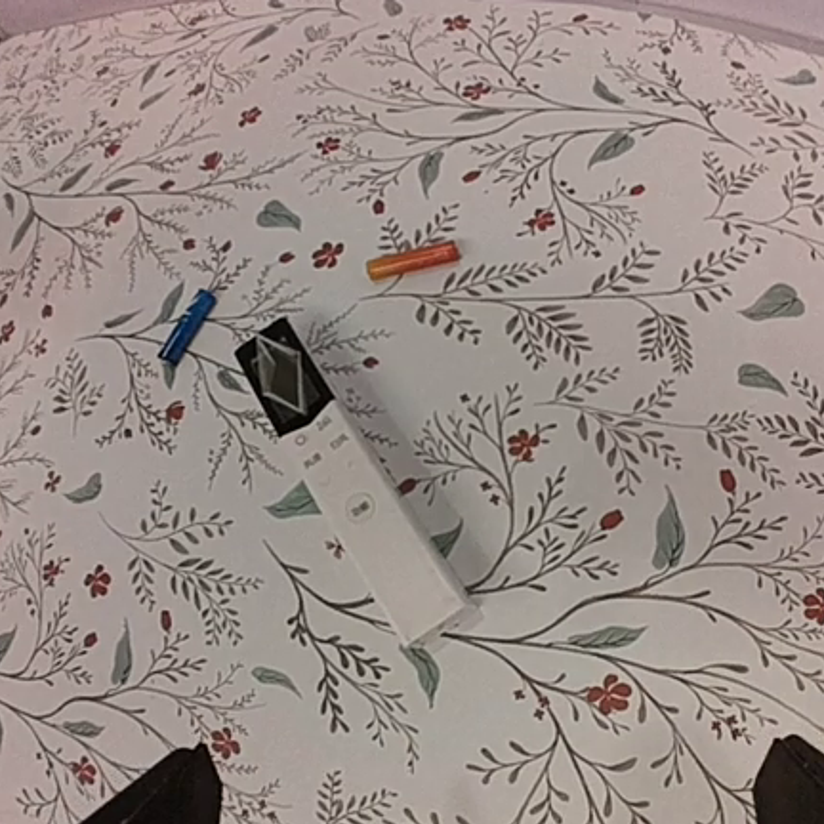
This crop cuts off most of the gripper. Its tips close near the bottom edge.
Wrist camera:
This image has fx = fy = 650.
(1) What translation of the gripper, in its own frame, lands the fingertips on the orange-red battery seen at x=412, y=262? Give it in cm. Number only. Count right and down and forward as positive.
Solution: -3, -5, 24
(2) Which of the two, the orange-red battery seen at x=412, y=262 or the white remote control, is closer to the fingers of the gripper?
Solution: white remote control
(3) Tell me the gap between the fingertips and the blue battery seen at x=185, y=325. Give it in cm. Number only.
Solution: 29
